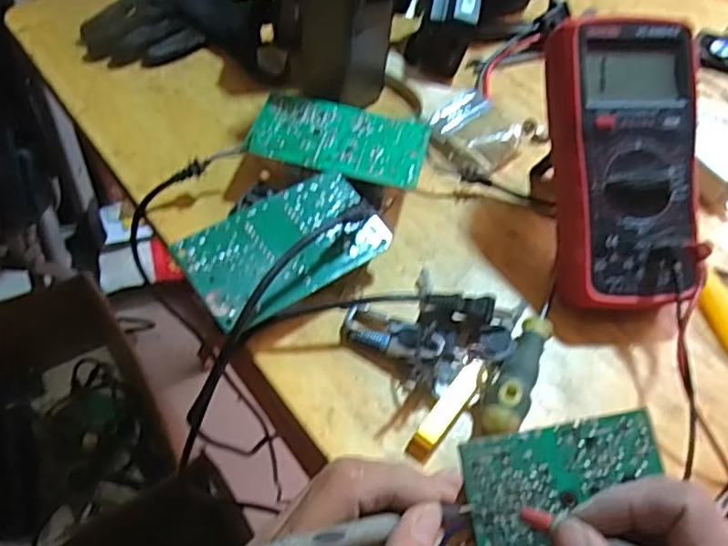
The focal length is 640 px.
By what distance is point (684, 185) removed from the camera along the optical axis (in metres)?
0.401

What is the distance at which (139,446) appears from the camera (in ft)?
2.851

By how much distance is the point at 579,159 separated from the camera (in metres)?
0.393

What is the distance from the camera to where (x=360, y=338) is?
38.8cm

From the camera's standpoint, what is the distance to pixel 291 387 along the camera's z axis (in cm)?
37.2

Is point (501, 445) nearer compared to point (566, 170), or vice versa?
point (501, 445)

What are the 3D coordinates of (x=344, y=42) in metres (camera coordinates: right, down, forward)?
(-0.014, -0.170, 0.468)

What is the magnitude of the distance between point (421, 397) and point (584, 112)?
0.200m

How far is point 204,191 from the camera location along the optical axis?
46.1 cm

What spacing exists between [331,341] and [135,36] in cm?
32.5

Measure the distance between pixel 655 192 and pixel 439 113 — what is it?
0.608 ft

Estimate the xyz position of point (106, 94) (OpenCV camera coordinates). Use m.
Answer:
(-0.208, -0.144, 0.514)

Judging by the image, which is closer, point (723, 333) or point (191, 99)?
point (723, 333)

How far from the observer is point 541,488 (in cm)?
31.9

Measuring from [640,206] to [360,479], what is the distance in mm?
256

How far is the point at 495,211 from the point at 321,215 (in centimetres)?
13.9

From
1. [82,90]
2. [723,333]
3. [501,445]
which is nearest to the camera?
[501,445]

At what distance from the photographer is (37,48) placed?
1.781 feet

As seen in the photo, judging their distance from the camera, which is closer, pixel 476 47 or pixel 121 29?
pixel 121 29

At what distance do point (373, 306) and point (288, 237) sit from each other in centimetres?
6.9

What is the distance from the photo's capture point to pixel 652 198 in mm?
399

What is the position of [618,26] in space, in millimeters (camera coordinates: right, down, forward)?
(158, -153, 395)

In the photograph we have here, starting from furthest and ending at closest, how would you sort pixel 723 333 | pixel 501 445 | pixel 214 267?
pixel 723 333
pixel 214 267
pixel 501 445
